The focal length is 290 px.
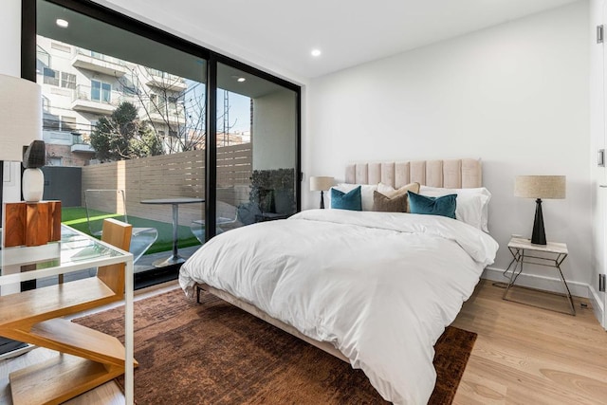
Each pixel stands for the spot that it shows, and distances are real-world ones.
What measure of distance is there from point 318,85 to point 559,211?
3.42 meters

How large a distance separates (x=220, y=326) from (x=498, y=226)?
113 inches

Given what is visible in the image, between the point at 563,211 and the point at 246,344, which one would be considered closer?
the point at 246,344

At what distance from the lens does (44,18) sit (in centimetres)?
229

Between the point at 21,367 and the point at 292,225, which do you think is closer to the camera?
the point at 21,367

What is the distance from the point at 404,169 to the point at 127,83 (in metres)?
3.10

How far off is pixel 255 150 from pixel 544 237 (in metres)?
3.32

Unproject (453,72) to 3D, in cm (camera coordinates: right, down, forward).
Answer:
(171, -148, 326)

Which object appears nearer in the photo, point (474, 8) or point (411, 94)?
point (474, 8)

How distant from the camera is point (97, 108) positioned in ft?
8.43

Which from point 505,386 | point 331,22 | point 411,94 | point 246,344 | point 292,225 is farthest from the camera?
point 411,94

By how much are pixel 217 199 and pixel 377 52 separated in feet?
8.94

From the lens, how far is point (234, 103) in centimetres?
369

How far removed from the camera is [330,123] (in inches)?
172

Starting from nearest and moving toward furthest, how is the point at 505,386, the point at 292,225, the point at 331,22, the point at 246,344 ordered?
the point at 505,386 < the point at 246,344 < the point at 292,225 < the point at 331,22

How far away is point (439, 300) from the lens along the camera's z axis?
4.68ft

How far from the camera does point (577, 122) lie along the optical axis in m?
2.61

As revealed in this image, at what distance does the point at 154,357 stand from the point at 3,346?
3.34 feet

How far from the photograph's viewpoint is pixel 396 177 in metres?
3.52

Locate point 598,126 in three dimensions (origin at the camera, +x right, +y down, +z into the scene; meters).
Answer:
(2.31, -0.59, 2.24)

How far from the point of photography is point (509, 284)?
8.54 ft

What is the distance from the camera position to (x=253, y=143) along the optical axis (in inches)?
157

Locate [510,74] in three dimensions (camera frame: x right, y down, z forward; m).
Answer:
(2.11, -1.31, 2.92)
